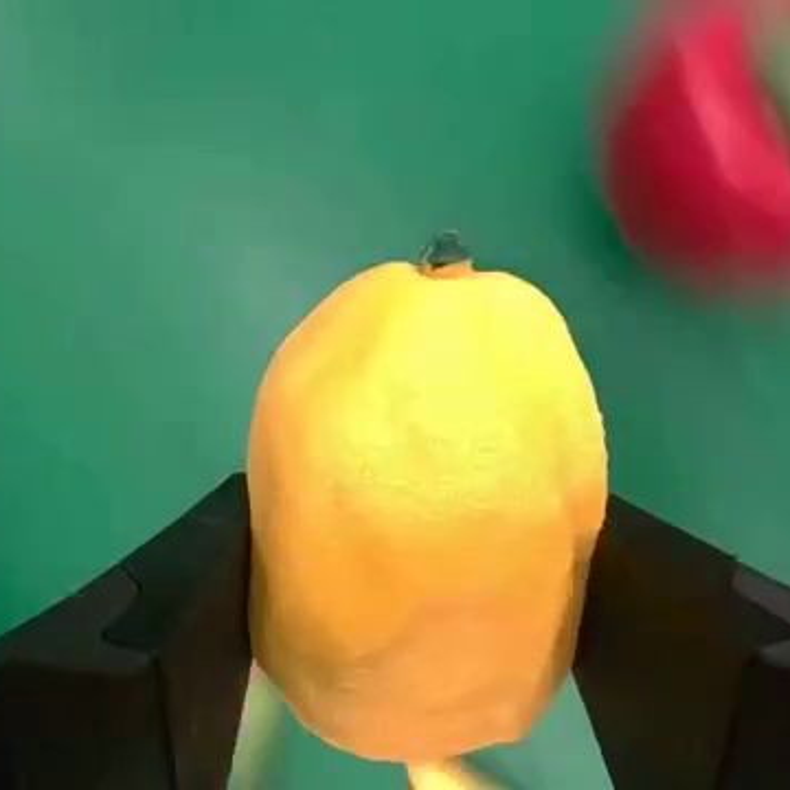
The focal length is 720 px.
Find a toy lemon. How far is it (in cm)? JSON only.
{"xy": [426, 510], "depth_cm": 7.8}
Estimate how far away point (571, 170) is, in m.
0.195
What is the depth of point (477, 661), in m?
0.084
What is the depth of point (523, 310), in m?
0.085
